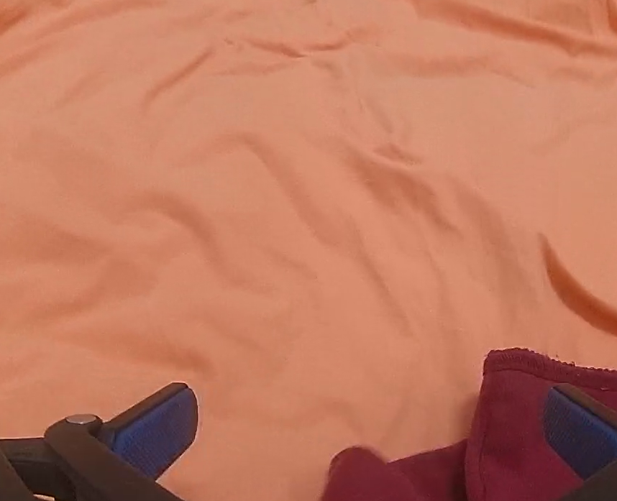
Operator: Please tell me the depth of the spot at (258, 63) as seen from the camera.
Robot: 491 mm
Operator: Quick check: how far is the spot at (489, 113) from the spot at (258, 63)?
Robot: 220 mm
Operator: distance camera the spot at (497, 45)
Robot: 573 mm
Operator: From this vantage point, how far off is the spot at (489, 113)?
Robot: 450 mm
Operator: what depth is the spot at (359, 349) at
Robot: 271 mm
Operator: The spot at (184, 137) closer than 100 mm to the lens?
Robot: no
Operator: Where along the depth axis is the spot at (517, 453), counting from the camera?
Robot: 205 mm
Operator: I'd like to know the distance between the spot at (486, 188) and the spot at (359, 349).
Robot: 160 mm
